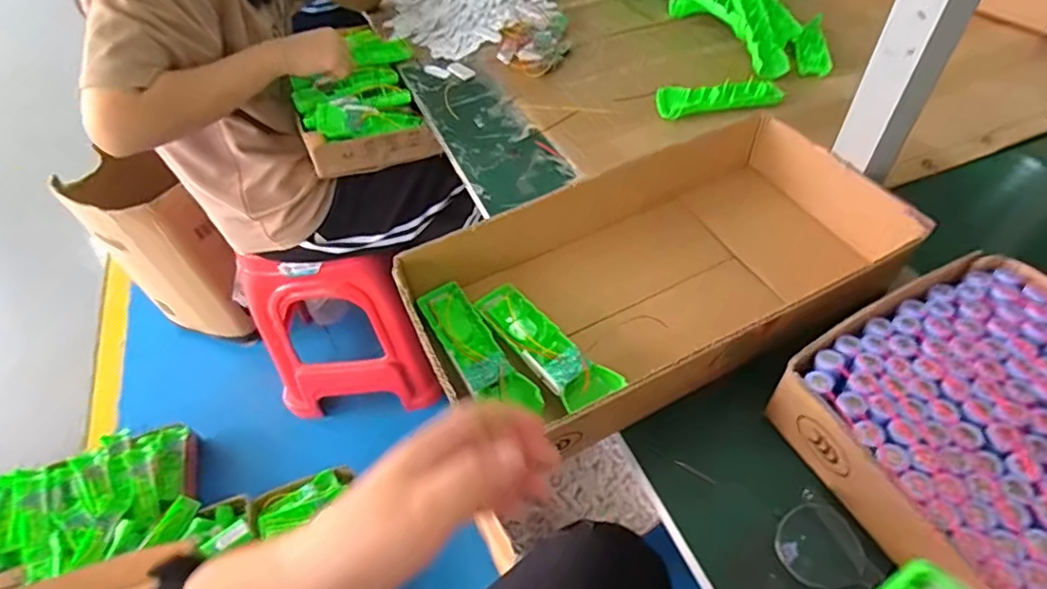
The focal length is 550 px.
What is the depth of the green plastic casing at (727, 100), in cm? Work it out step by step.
Edge pixels: (655, 106), (784, 93)
Physical span ≈ 17.1 cm
Apparent span = √((784 − 655)² + (106 − 93)²) = 130 px
Distance = focal length × physical span ÷ apparent span = 550 × 17.1 ÷ 130 = 72.3 cm
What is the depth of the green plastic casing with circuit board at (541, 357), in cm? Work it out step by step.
Edge pixels: (498, 286), (600, 399)
Physical span ≈ 13.3 cm
Apparent span = √((600 − 498)² + (399 − 286)²) = 152 px
Distance = focal length × physical span ÷ apparent span = 550 × 13.3 ÷ 152 = 48.1 cm
